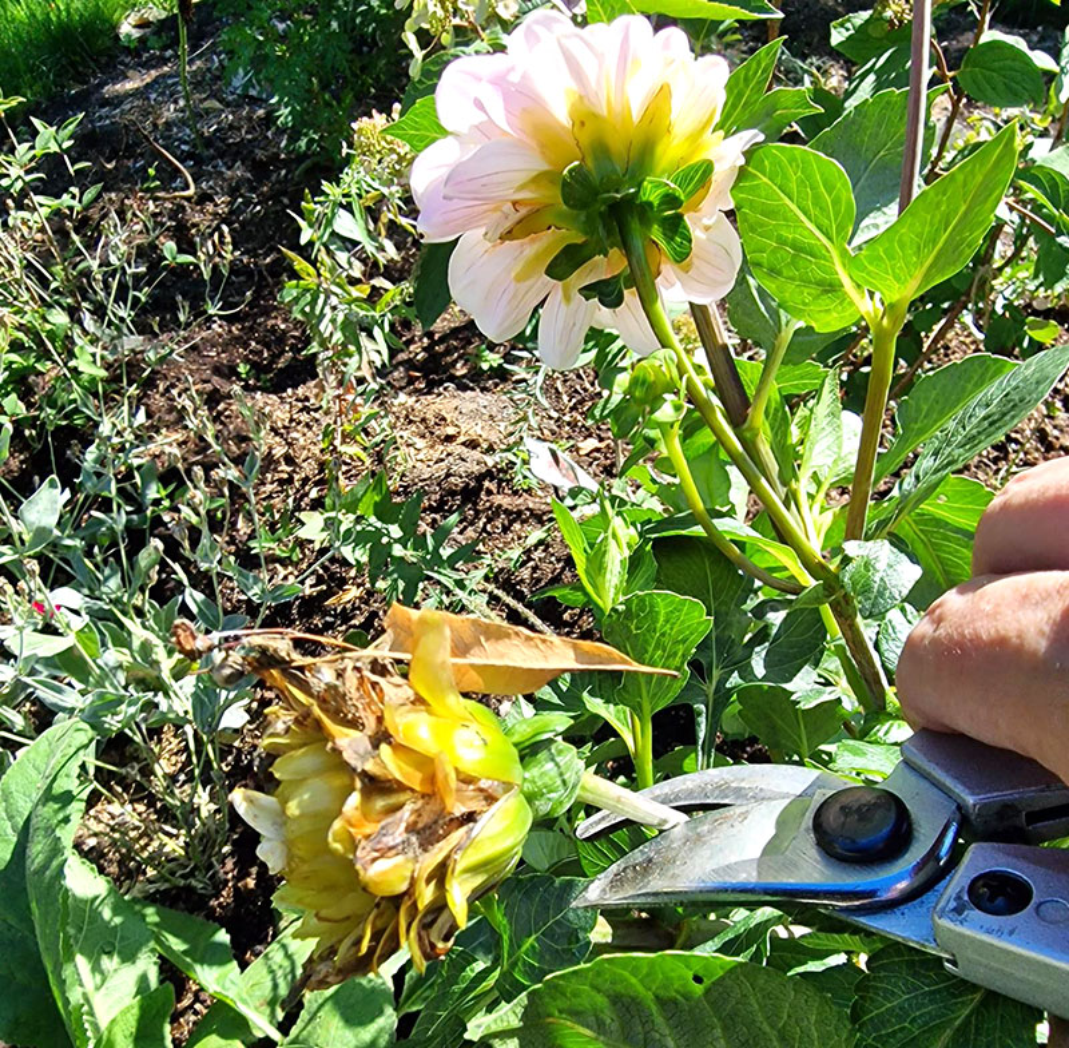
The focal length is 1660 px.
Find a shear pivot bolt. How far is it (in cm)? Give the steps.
Location: (862, 825)
Edge pixels: (813, 824), (911, 825)
Apparent size = sqrt((911 - 813)^2 + (825 - 824)^2) = 98 px
Real size: about 2.1 cm
Distance = focal length * real size / apparent size = 1660 * 2.1 / 98 = 35.6 cm
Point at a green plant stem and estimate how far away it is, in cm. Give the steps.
Location: (752, 473)
Edge pixels: (616, 217), (885, 702)
Apparent size = sqrt((885 - 616)^2 + (702 - 217)^2) = 555 px
Real size: about 14.1 cm
Distance = focal length * real size / apparent size = 1660 * 14.1 / 555 = 42.2 cm
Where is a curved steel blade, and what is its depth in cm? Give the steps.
Location: (781, 856)
Edge pixels: (577, 898), (957, 834)
Apparent size = sqrt((957 - 577)^2 + (898 - 834)^2) = 385 px
Real size: about 8.1 cm
Distance = focal length * real size / apparent size = 1660 * 8.1 / 385 = 34.9 cm
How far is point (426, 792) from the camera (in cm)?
30.3
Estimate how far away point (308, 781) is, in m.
0.306
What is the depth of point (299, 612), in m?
0.616
